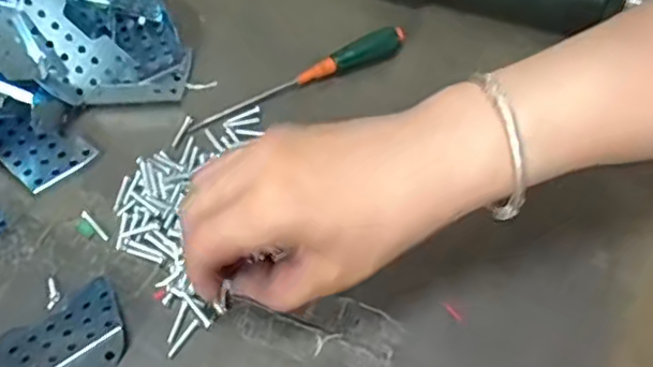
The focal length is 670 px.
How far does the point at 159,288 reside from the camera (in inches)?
13.64

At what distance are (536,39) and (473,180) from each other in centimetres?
21.6

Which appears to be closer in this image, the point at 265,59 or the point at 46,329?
the point at 46,329

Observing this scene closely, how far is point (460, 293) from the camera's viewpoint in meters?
0.358

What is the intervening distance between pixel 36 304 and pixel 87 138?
4.28 inches

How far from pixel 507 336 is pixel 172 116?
0.235m

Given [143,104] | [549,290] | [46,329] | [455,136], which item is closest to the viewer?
[455,136]

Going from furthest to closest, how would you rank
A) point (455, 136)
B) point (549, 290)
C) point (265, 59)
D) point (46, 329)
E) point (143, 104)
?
point (265, 59)
point (143, 104)
point (549, 290)
point (46, 329)
point (455, 136)

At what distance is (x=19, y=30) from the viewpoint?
1.274ft

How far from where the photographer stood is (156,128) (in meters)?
0.410

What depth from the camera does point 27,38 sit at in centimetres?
39.0

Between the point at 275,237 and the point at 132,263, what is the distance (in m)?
0.122

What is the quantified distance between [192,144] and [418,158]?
0.169m

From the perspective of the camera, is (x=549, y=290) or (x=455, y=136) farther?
(x=549, y=290)

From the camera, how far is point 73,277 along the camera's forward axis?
0.349m

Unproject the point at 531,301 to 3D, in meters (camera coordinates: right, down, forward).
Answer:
(0.108, 0.063, 0.361)

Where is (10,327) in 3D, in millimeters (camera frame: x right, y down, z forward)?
(-161, 73, 330)

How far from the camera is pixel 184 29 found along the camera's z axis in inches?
18.17

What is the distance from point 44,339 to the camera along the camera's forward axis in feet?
1.059

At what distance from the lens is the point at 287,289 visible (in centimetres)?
30.3

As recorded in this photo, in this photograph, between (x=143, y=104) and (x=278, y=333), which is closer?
(x=278, y=333)

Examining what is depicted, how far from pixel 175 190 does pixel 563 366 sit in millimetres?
225

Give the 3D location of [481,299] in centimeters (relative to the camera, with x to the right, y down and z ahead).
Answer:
(8.2, 6.2, 35.6)
